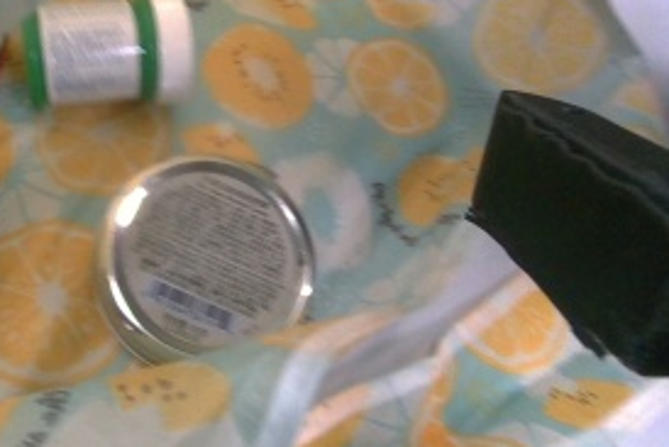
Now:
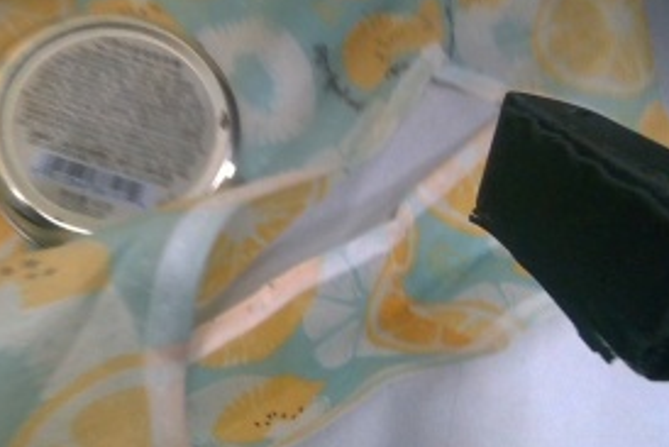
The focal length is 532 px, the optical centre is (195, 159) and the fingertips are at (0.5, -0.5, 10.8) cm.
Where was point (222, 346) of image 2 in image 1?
out of view
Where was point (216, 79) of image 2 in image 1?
[294, 217]
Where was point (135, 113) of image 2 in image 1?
[228, 248]
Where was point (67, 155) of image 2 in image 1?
[170, 282]
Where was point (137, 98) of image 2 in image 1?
[230, 235]
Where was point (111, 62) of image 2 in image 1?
[210, 200]
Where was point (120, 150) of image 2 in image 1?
[215, 281]
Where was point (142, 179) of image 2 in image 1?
[232, 309]
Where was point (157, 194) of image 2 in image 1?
[243, 323]
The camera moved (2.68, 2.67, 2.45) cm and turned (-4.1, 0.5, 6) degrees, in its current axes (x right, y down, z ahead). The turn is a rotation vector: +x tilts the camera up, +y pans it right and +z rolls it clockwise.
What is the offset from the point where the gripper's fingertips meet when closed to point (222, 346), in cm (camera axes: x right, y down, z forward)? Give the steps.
Same point in image 1: out of view, so can't triangulate
Depth by eye ~ 14.4 cm
Right of the camera = (x - centre x) * depth / focal length = (222 - 195) * 14.4 / 532 = 0.7 cm
Down from the camera = (y - centre y) * depth / focal length = (346 - 159) * 14.4 / 532 = 5.1 cm
From the fingertips = (right, down, depth) - fingertips = (0.7, 5.1, 14.4) - (0.5, -0.5, 10.8) = (0.2, 5.6, 3.6) cm
Between the fingers? no
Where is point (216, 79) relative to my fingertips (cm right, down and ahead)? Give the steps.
Same point in image 1: (294, 217)
Lens distortion: small
Corrected for the turn = (294, 217) rotated by (4.1, -0.5, -6) degrees = (292, 168)
Shift in y = 168 - 79 = 89 px
Pixels from centre = 168 - 159 = 9 px
Depth = (focal length * move down - pixels from centre * move ahead) / shift = (532 * 2.67 - 9 * 2.45) / 89 = (1420.44 - 22.05) / 89 = 1398.39 / 89 = 15.7 cm
Right of the camera = (x - centre x) * depth / focal length = (216 - 195) * 15.7 / 532 = 0.6 cm
Down from the camera = (y - centre y) * depth / focal length = (79 - 159) * 15.7 / 532 = -2.4 cm
From the fingertips = (right, down, depth) - fingertips = (0.6, -2.4, 15.7) - (0.5, -0.5, 10.8) = (0.1, -1.9, 4.9) cm
Between the fingers? no
